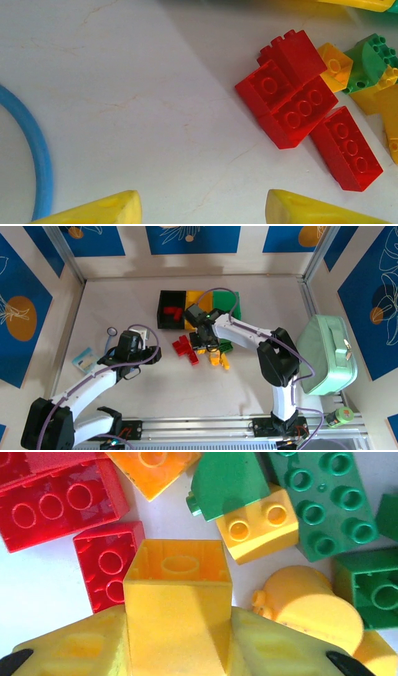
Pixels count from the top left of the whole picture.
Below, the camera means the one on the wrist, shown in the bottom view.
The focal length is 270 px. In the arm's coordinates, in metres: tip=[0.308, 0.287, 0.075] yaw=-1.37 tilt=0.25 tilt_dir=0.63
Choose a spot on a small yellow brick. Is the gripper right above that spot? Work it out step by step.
Small yellow brick: at (177, 586)
Going straight down, the gripper lands at: (179, 620)
Gap right in the picture ≈ 0.000 m
Gap up in the picture ≈ 0.019 m
Picture right, in the arm's axes = (cos(yaw), sin(yaw)) = (cos(-1.37), sin(-1.37)) = (0.199, -0.980)
Picture up, in the arm's axes = (-sin(yaw), cos(yaw)) = (0.980, 0.199)
Move = gap right · picture right + gap up · picture up = 0.000 · (0.199, -0.980) + 0.019 · (0.980, 0.199) = (0.019, 0.004) m
Target = tip + move = (0.308, 0.287) + (0.019, 0.004) = (0.327, 0.291) m
Distance to move = √(0.019² + 0.004²) = 0.019 m
Lined up (within 0.02 m)? 0.019 < 0.02, so yes
